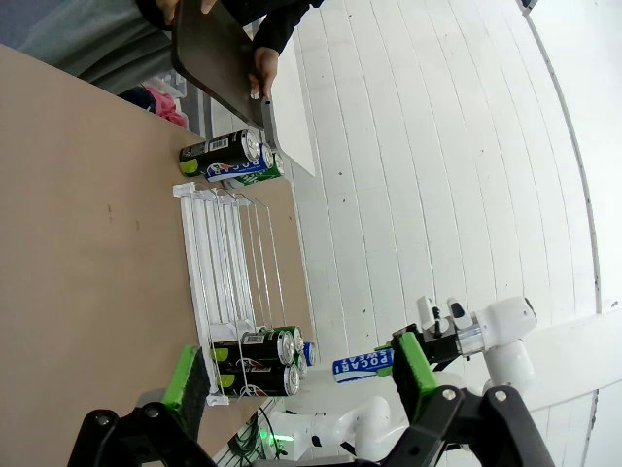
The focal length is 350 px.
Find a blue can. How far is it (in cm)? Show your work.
Position in the image: (219, 172)
Edge pixels: (208, 180), (271, 153)
Apparent size = √((271 - 208)² + (180 - 153)²) = 69 px
True size ≈ 13.4 cm
Distance = focal length × true size / apparent size = 350 × 13.4 / 69 = 68.0 cm
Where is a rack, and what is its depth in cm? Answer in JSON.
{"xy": [227, 253], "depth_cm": 69.9}
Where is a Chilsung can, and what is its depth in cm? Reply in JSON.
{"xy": [264, 349], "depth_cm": 53.4}
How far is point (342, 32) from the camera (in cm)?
219.6
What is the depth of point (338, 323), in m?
2.142
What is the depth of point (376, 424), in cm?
92.6
